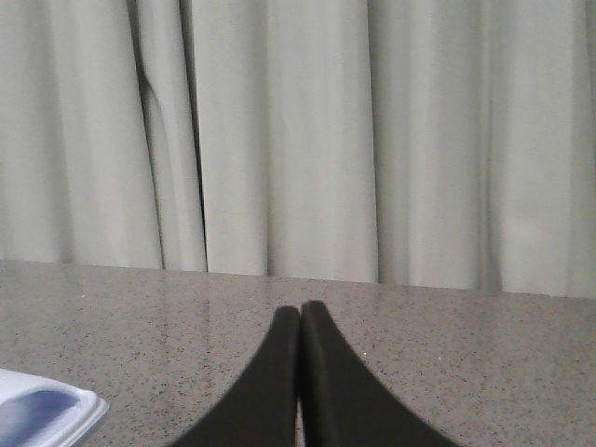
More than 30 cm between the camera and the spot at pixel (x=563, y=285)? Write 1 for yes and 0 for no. 1
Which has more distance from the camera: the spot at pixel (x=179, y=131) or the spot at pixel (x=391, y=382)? The spot at pixel (x=179, y=131).
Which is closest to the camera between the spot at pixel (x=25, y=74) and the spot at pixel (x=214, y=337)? The spot at pixel (x=214, y=337).
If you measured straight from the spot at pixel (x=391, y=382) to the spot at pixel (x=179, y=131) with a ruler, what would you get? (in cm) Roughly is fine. Approximately 48 cm.
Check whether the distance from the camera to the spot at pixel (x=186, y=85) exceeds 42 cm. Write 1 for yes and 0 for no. 1
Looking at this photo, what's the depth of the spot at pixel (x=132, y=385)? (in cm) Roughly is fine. Approximately 42 cm.
